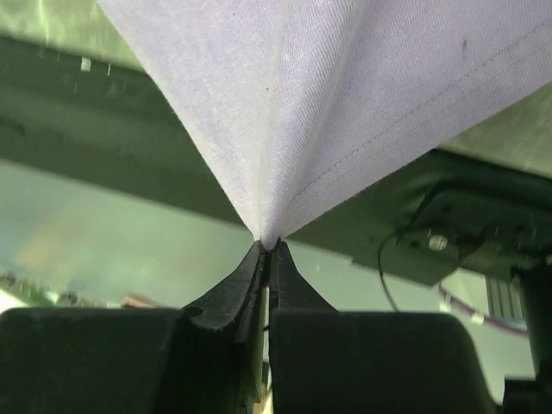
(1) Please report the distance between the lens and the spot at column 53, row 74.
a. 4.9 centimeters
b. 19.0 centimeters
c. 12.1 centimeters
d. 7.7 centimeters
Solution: b.
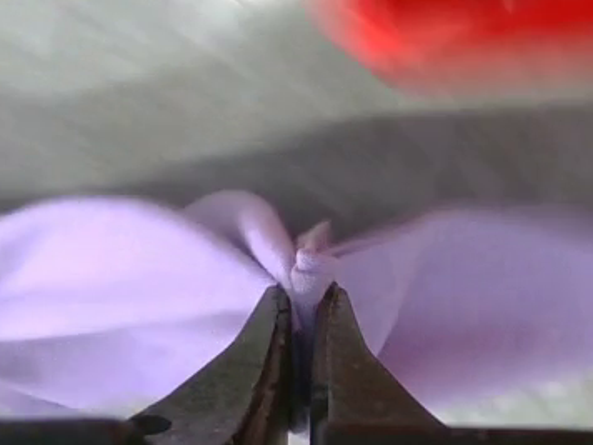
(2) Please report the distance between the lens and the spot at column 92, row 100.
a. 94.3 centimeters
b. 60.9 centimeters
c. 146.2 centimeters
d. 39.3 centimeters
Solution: d.
